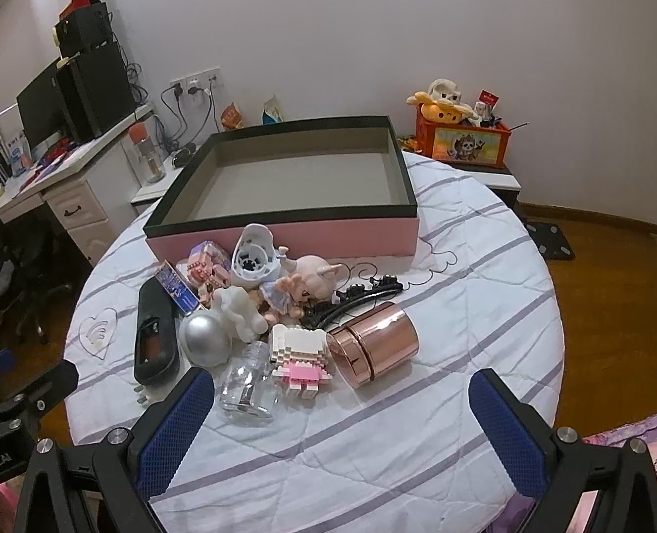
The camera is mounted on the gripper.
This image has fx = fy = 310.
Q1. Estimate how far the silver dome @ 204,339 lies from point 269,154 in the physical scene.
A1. 33.7 centimetres

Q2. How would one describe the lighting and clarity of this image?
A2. The scene is evenly lit and the objects on the table appear reasonably sharp.

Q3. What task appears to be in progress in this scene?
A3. The gripper appears to be positioned to handle the assorted small items on the table, possibly to place them in the empty open box.

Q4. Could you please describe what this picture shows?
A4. The picture shows black gripper fingers with blue pads in front of a round table covered by a white striped cloth, on which toys, containers and other small items lie beside a large open pink and dark-rimmed box, with a desk and a toy-filled orange box in the background.

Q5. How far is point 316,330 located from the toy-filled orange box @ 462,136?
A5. 97.7 centimetres

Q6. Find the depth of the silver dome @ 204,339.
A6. 21.6 centimetres

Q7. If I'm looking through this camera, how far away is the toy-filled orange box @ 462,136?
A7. 92.4 centimetres

